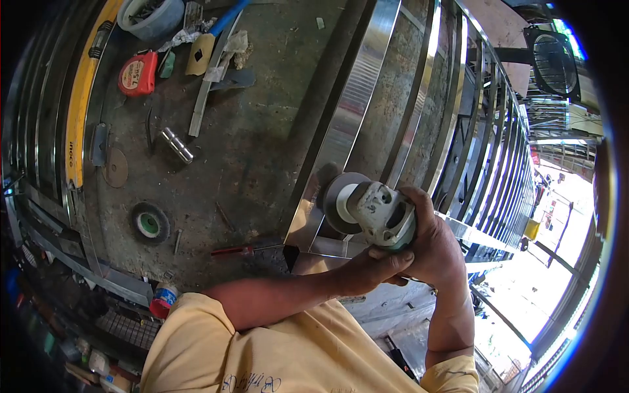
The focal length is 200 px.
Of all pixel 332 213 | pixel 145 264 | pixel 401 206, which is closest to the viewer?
pixel 401 206

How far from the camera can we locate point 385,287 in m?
1.763

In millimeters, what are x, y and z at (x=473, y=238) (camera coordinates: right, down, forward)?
(1111, 325, 933)

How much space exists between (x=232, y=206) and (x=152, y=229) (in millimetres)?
193

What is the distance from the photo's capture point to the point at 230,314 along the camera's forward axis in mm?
234

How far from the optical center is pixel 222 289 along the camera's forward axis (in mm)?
261

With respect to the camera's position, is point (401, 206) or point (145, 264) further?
point (145, 264)

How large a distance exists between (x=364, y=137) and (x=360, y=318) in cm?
203.7

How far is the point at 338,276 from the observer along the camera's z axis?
265mm

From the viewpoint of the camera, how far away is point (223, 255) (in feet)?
1.288

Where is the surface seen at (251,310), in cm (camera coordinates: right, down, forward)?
(-7.3, 17.4, 24.4)

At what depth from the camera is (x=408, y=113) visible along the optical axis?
1.087 feet

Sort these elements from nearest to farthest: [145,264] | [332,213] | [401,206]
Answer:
1. [401,206]
2. [332,213]
3. [145,264]

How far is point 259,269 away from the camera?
1.396ft

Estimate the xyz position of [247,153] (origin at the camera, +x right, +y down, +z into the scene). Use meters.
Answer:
(-0.099, -0.063, 0.350)

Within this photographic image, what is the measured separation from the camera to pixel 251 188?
37.1 cm

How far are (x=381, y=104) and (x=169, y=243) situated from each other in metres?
0.545

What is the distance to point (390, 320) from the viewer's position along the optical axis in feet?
6.675

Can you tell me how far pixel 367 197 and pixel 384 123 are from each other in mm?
235

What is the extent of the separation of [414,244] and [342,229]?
11.4 cm

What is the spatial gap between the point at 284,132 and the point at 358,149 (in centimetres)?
15.5
